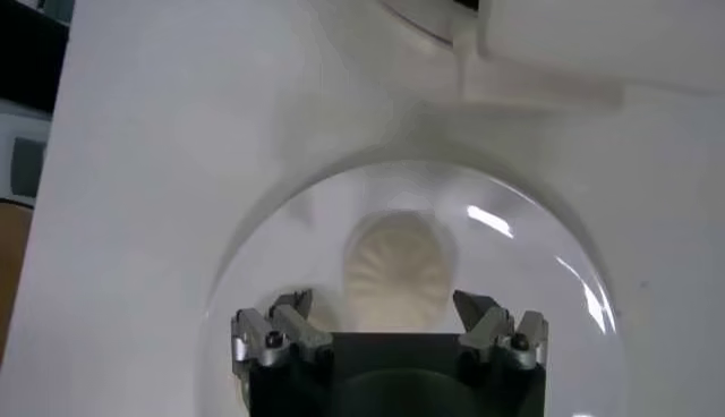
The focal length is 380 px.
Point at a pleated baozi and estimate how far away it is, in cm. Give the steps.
Position in the image: (397, 272)
Edge pixels: (343, 271), (451, 271)
Size in pixels = 451 - 343 = 108 px
Actual size ≈ 7.8 cm
Depth = focal length × actual size / size in pixels = 380 × 7.8 / 108 = 27.4 cm
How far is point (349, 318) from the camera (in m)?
0.288
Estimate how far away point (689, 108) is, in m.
0.313
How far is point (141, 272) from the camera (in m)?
0.289
